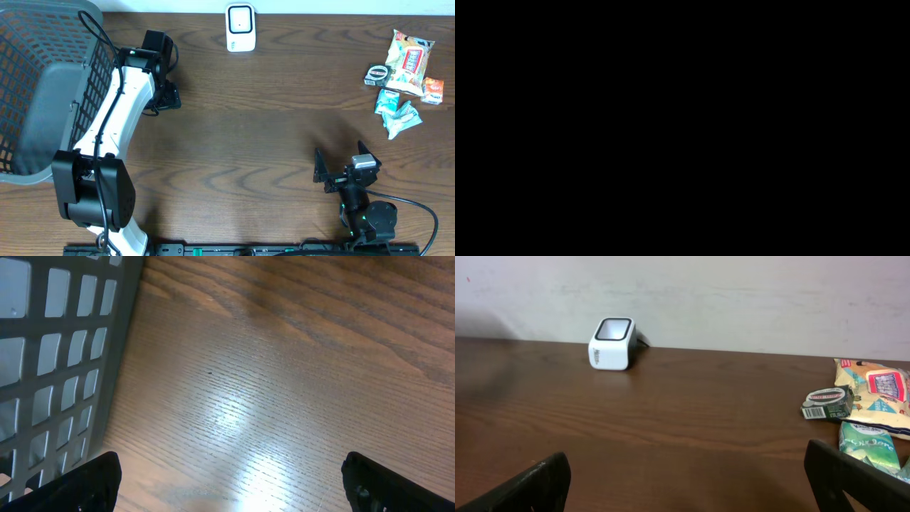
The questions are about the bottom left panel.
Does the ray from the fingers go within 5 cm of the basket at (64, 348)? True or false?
false
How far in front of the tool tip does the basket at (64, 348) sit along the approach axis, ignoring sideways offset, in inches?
Close to 2.7 in.
